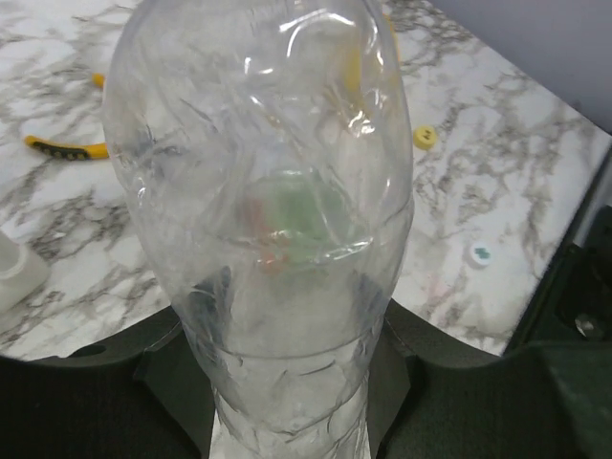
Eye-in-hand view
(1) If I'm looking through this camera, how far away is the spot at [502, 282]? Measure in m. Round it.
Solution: 0.43
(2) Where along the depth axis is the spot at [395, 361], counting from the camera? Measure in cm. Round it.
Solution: 8
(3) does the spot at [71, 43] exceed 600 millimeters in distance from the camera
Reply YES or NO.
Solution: NO.
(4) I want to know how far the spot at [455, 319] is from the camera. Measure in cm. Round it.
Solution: 40
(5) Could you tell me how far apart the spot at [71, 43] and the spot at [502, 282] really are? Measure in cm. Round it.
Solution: 57
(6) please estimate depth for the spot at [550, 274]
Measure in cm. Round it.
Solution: 45
